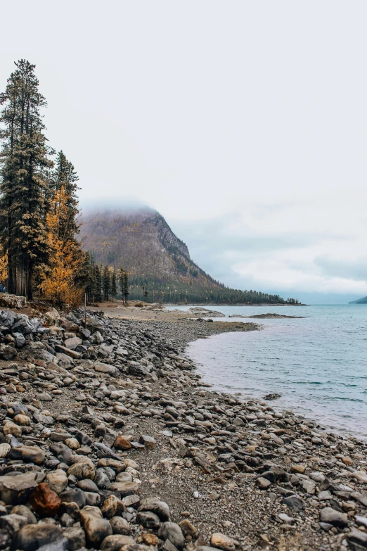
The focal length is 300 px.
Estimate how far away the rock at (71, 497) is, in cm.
375.8
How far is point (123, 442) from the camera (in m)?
6.016
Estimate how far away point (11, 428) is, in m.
5.270
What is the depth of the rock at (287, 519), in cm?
434.8
